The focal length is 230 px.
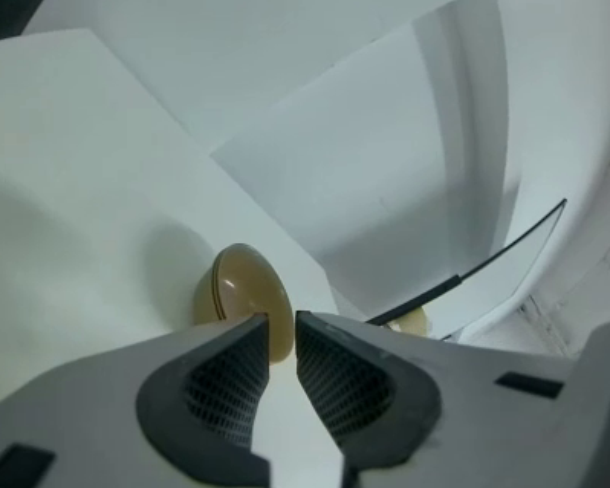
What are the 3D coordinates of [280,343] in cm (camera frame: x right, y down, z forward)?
(-2.3, 10.0, 22.8)

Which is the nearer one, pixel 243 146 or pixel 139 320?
pixel 139 320

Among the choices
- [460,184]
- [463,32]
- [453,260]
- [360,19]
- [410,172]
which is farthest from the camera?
[453,260]

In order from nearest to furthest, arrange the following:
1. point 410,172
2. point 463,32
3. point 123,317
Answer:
point 123,317, point 463,32, point 410,172

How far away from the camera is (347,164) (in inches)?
26.74

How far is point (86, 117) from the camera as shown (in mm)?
145

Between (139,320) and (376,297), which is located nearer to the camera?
(139,320)

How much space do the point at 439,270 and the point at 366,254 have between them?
70.0cm

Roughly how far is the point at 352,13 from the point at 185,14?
0.833 ft

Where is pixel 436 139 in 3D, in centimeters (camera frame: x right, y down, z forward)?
(45.4, -33.3, 68.4)

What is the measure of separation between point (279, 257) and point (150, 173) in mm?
295

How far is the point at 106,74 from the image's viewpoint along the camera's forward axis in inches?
7.03

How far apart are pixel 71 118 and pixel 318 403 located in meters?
0.288

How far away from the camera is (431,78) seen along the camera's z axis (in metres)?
0.522

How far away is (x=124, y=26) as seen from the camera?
17.8 cm

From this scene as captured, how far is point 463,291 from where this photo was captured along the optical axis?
4.015ft

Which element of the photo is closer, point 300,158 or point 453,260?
point 300,158

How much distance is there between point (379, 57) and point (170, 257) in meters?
0.631

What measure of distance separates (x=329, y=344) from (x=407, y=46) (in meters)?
0.692

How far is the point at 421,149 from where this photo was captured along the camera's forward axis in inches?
27.45

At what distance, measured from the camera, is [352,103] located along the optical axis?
1.756 feet

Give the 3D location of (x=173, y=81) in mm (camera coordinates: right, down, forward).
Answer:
(-199, -245, 263)

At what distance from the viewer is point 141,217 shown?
18.5cm
